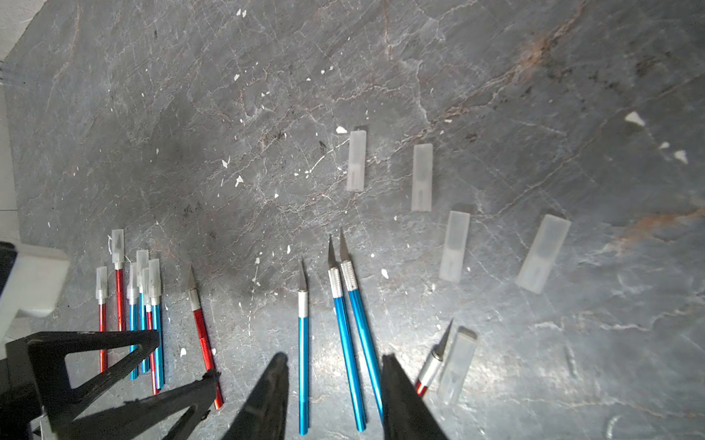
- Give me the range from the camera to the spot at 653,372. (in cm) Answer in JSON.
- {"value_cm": 14.5}
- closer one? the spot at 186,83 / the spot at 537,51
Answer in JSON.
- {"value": "spot at 537,51"}
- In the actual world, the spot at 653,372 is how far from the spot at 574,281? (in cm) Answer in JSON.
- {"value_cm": 5.1}
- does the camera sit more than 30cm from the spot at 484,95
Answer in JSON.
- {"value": false}
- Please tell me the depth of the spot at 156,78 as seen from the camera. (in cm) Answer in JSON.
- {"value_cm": 28.7}
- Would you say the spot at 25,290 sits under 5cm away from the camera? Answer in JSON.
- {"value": false}
